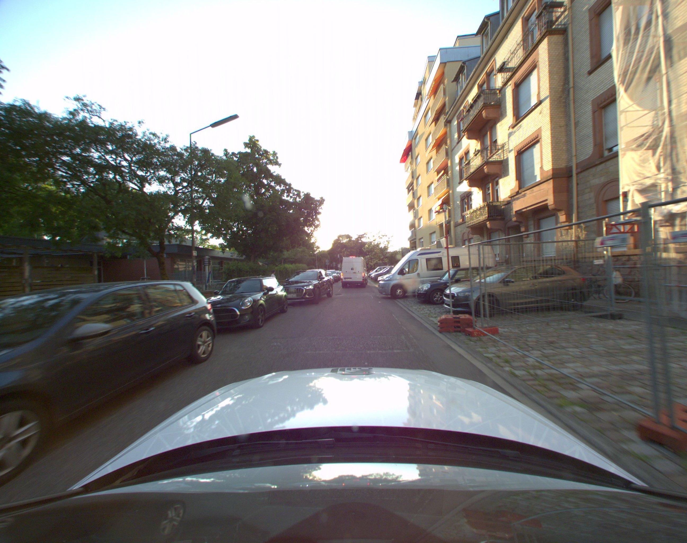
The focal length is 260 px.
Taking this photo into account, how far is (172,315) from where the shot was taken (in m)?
3.79

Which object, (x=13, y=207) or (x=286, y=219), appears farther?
(x=286, y=219)

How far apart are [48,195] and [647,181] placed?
16.7 m

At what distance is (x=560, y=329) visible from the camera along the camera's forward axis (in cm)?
556

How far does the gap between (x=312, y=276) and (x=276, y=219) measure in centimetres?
817

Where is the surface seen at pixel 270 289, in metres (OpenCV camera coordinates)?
(-2.48, 0.61, 8.15)

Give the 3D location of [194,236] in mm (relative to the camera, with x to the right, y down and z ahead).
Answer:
(-6773, -1472, 11299)

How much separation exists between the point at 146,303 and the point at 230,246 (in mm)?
20329

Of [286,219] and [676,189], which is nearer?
[676,189]

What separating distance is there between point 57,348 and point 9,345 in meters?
0.29

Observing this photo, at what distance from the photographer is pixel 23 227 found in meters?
7.55

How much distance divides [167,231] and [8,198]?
15.2 feet

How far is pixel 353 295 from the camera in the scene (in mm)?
14434

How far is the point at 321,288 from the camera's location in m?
12.4

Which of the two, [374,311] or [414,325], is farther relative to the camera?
[374,311]

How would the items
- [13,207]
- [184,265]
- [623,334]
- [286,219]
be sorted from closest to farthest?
[623,334] → [13,207] → [286,219] → [184,265]

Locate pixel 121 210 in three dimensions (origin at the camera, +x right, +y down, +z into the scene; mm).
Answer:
(-6708, -1744, 7597)

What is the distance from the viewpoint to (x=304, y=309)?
973 cm

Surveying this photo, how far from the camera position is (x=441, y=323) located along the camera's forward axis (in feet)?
20.2

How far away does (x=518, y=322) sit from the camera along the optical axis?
6217mm

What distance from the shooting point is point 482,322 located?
648cm

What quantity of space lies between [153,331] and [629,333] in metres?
8.10

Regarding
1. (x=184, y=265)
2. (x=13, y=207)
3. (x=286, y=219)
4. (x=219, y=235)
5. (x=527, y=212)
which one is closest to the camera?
(x=13, y=207)
